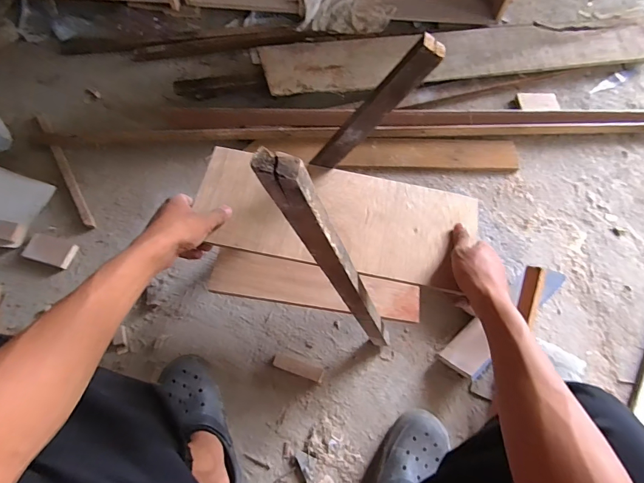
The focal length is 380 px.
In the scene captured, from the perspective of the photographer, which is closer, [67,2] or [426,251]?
[426,251]

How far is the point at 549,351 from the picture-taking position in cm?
73.1

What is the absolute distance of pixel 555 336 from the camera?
825mm

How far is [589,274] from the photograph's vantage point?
877mm

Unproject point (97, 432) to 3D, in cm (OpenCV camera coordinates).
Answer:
(-24.6, 21.0, 41.4)

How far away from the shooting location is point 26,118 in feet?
3.169

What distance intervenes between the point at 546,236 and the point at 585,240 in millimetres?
94

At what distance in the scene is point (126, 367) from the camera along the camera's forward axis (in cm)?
75.8

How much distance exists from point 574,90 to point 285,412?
45.73 inches

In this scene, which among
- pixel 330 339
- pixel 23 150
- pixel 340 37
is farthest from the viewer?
pixel 340 37

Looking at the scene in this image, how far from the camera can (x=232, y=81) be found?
3.291ft

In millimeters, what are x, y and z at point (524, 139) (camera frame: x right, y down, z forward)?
(542, -272, 1010)

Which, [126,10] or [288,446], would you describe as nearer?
[288,446]

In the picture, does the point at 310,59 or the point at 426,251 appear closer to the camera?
the point at 426,251

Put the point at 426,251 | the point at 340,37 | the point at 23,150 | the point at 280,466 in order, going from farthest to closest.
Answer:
1. the point at 340,37
2. the point at 23,150
3. the point at 280,466
4. the point at 426,251

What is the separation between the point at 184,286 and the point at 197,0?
86.6cm

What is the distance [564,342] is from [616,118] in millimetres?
665

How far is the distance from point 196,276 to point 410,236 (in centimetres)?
51.5

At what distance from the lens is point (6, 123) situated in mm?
942

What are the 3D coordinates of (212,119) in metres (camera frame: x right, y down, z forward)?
(-0.290, -0.325, 1.003)

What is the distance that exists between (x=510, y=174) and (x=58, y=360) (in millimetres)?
1009

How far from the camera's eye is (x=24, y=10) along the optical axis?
3.645 ft

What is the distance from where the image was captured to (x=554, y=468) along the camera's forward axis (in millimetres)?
286
